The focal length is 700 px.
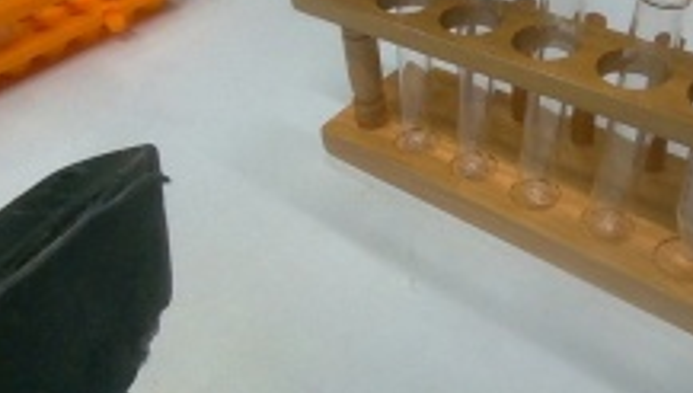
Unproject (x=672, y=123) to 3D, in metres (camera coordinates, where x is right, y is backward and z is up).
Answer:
(0.092, -0.185, 0.020)

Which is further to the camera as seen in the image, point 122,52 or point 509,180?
point 122,52

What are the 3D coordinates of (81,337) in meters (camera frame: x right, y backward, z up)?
(-0.026, -0.075, -0.014)

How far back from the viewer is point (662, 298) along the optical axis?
229mm

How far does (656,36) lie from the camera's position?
0.618ft

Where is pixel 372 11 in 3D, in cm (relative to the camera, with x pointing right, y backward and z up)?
(1.0, -24.9, 6.8)

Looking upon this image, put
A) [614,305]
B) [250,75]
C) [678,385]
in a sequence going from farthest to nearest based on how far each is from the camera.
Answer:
[250,75], [614,305], [678,385]

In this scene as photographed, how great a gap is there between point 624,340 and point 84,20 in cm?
34.9

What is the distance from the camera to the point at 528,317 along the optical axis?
0.246 meters

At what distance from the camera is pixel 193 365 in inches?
10.19

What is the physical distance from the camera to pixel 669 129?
7.35 inches

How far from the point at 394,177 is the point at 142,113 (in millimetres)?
153

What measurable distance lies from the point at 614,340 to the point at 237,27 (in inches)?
11.62

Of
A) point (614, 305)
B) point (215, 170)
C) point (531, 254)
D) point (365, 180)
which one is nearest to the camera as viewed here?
point (614, 305)

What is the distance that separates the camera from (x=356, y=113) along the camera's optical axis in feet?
1.022

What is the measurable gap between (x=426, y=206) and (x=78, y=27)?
9.89 inches

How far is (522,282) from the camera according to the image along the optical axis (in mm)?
257

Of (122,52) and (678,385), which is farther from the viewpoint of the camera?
(122,52)

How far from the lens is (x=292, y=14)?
431mm

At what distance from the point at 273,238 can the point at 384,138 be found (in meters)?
0.064

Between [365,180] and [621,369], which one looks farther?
[365,180]

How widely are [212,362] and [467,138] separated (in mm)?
125

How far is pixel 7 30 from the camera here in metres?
0.407
